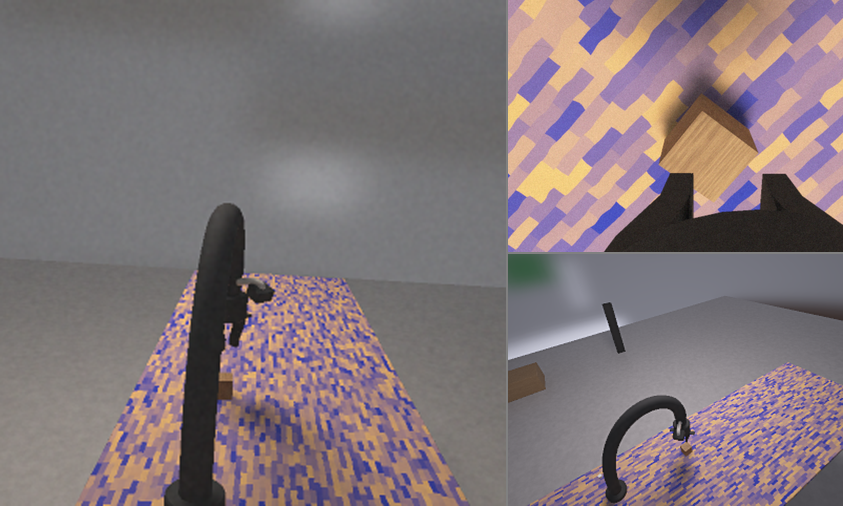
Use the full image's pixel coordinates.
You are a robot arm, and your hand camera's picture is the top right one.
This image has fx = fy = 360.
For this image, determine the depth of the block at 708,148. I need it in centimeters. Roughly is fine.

20 cm

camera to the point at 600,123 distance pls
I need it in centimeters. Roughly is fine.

25 cm

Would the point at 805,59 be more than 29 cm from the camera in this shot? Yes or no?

no

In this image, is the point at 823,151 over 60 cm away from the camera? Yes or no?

no

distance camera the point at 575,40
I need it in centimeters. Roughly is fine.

23 cm

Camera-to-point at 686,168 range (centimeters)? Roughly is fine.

21 cm

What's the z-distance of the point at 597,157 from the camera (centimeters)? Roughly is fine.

26 cm

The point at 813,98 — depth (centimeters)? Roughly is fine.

23 cm

